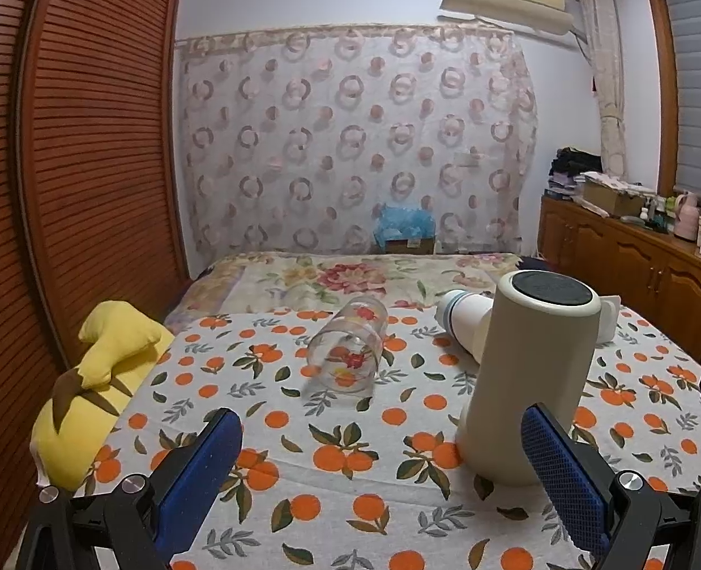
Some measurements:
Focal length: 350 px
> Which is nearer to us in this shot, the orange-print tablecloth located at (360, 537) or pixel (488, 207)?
the orange-print tablecloth located at (360, 537)
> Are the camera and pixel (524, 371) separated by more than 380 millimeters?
nope
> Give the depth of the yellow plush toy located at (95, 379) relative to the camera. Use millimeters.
421 millimeters
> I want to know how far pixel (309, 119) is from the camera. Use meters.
1.977 meters
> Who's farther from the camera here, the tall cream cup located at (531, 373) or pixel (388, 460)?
pixel (388, 460)
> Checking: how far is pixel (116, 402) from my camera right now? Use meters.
0.438 meters
